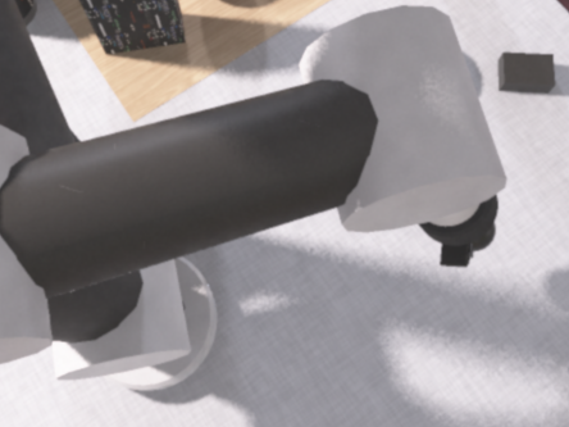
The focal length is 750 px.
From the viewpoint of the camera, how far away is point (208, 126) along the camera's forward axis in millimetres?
411

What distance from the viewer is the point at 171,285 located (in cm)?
57.2

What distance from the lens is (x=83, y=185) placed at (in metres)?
0.380

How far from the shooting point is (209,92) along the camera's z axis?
2.694ft

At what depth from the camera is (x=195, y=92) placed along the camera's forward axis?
821 mm

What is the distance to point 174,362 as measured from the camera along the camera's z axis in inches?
28.07
